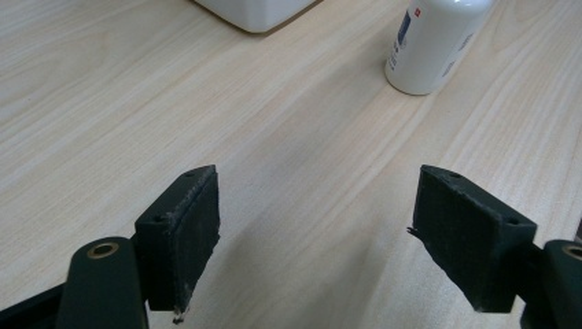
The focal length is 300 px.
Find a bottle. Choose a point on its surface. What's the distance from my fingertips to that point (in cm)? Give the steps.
Where the fingertips would meet: pixel (316, 184), depth ≈ 11.4 cm
Bottle: pixel (441, 25), depth ≈ 12.3 cm
Ahead = object depth - fingertip depth = 12.3 - 11.4 = 0.9 cm
Right of the fingertips ≈ 5.3 cm
Down from the fingertips ≈ -6.6 cm
Straight-line distance = √(ahead² + right² + down²) = √(0.9² + 5.3² + (-6.6)²) = 8.5 cm
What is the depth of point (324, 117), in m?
0.150
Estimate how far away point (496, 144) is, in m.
0.147
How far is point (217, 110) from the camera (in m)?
0.150
